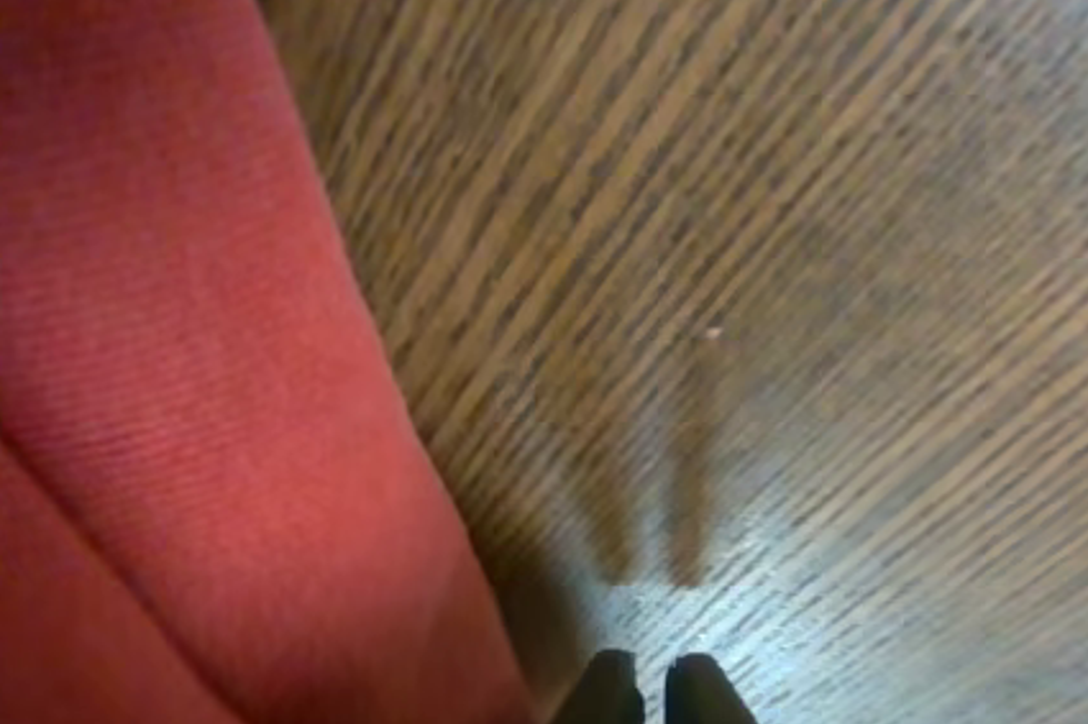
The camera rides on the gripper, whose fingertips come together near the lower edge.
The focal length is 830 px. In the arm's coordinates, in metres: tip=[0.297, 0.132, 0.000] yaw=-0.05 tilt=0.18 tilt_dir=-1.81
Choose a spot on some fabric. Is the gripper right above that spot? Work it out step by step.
Fabric: pixel (52, 318)
Spot straight below the gripper: (652, 614)
Offset right in the picture ≈ -0.034 m
Offset up in the picture ≈ 0.058 m
Picture right, in the arm's axes = (cos(yaw), sin(yaw)) = (cos(-0.05), sin(-0.05)) = (0.999, -0.050)
Picture up, in the arm's axes = (-sin(yaw), cos(yaw)) = (0.050, 0.999)
Move = offset right × picture right + offset up × picture up = -0.034 × (0.999, -0.050) + 0.058 × (0.050, 0.999) = (-0.031, 0.060) m
New position = tip + move = (0.297, 0.132) + (-0.031, 0.060) = (0.266, 0.192) m
Distance to move = √((-0.031)² + 0.060²) = 0.068 m
Lined up (within 0.02 m)? 0.068 ≥ 0.02, so no
